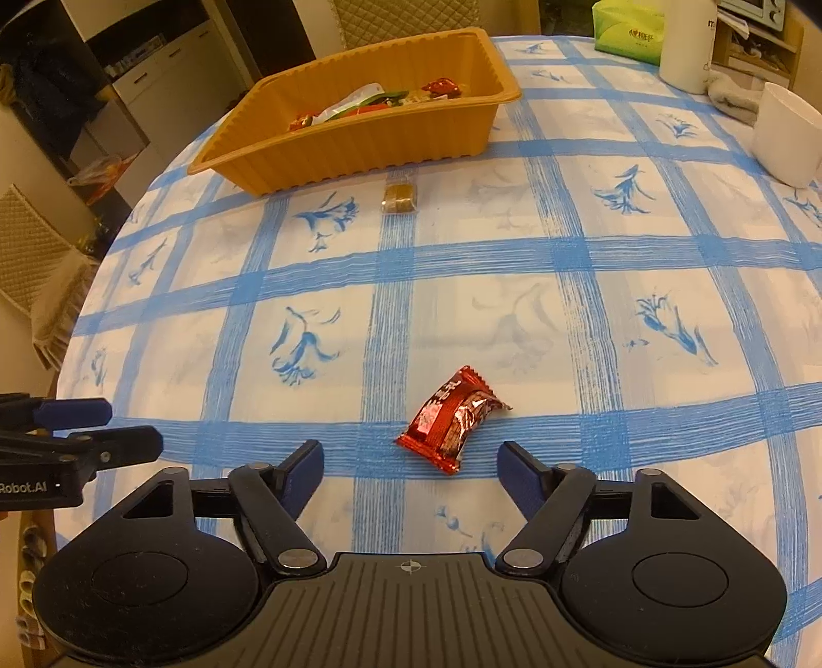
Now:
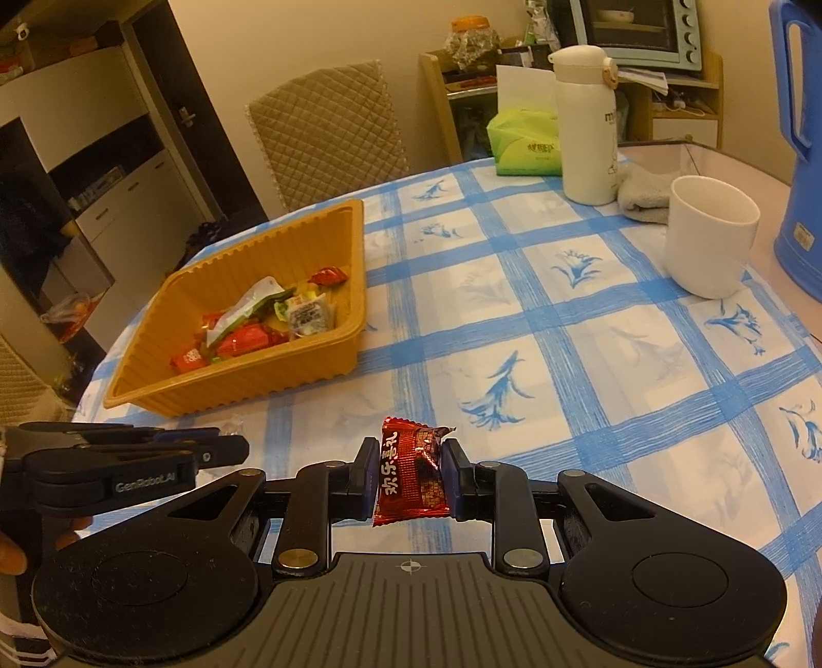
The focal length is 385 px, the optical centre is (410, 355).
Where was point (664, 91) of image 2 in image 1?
[745, 35]
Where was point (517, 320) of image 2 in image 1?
[633, 146]
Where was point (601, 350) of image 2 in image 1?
[705, 185]
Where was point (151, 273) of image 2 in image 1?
[187, 136]
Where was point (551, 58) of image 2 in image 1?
out of view
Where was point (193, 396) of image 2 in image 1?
[303, 161]
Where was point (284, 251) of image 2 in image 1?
[397, 62]
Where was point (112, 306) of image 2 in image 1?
[144, 167]
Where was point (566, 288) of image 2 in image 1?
[671, 137]
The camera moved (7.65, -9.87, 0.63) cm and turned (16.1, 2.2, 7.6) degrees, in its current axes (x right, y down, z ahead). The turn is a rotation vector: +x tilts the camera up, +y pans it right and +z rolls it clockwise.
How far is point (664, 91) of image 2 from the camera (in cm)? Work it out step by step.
Match in image 1: (745, 35)
Lens distortion: too large to triangulate
Depth ≈ 64.5 cm
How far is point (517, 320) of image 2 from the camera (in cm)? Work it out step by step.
Match in image 1: (633, 146)
Lens distortion: too large to triangulate
Depth ≈ 30.2 cm
